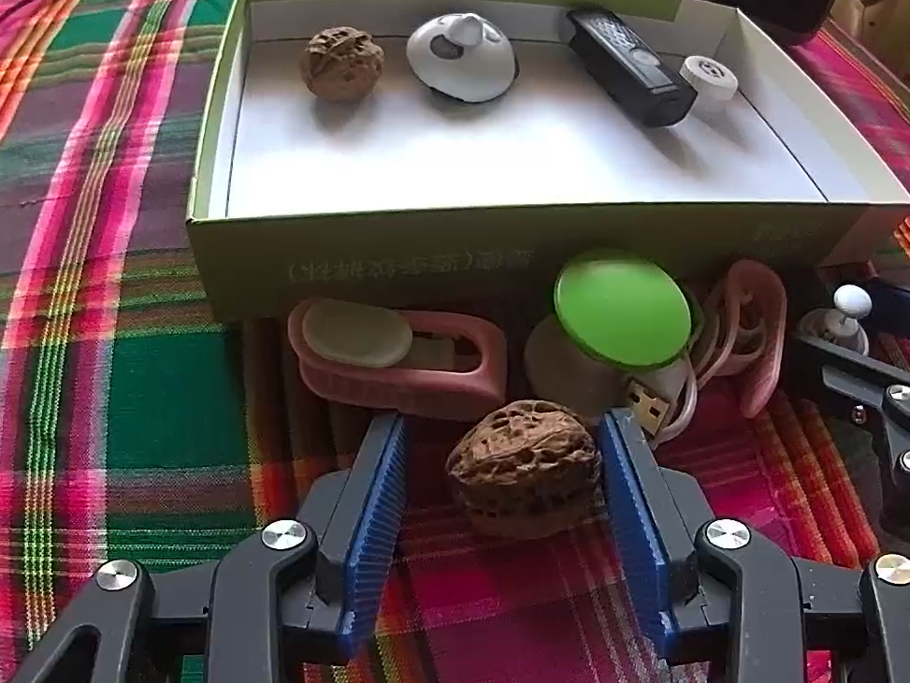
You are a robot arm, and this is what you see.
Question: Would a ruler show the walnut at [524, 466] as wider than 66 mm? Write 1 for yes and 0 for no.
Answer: 0

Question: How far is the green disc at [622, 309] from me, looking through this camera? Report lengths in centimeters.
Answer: roughly 12.7 cm

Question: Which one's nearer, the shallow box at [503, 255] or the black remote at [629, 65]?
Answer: the shallow box

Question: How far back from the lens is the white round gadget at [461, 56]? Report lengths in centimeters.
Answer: roughly 20.2 cm

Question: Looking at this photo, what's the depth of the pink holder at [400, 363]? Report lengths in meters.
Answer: roughly 0.118 m

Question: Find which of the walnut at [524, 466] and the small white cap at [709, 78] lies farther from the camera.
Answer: the small white cap

